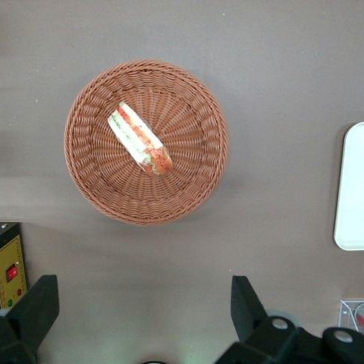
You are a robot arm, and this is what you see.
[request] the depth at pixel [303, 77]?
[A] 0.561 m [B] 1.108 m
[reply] A
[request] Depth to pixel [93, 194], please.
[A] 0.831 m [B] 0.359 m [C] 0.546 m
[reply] C
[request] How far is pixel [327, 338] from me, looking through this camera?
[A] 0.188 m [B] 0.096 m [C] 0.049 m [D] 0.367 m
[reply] B
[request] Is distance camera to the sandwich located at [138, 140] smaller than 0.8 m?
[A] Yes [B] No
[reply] A
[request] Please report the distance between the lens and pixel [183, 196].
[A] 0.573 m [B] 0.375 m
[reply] A
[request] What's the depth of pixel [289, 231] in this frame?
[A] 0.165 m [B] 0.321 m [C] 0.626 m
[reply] C
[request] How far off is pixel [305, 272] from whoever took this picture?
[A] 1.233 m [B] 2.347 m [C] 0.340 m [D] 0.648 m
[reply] D
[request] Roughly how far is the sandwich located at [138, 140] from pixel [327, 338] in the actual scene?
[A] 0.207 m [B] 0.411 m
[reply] B
